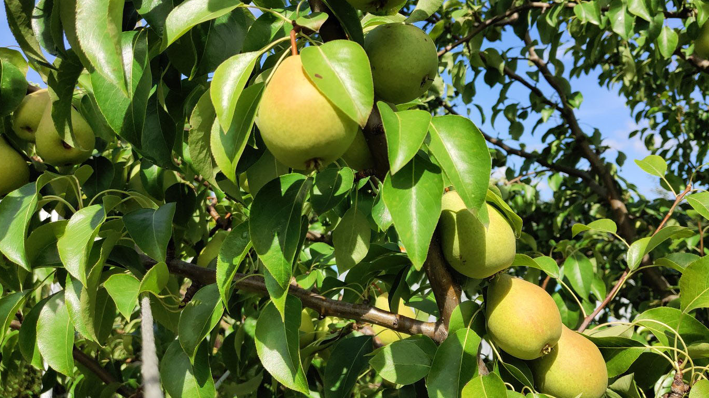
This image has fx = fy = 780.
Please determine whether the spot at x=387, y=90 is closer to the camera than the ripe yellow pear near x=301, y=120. nope
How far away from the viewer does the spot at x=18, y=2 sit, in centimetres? about 61.2 centimetres
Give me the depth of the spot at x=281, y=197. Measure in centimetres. about 57.9 centimetres
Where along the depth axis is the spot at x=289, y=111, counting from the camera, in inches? about 20.1 inches
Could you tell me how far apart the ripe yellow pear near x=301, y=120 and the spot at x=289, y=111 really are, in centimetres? about 1.0 centimetres
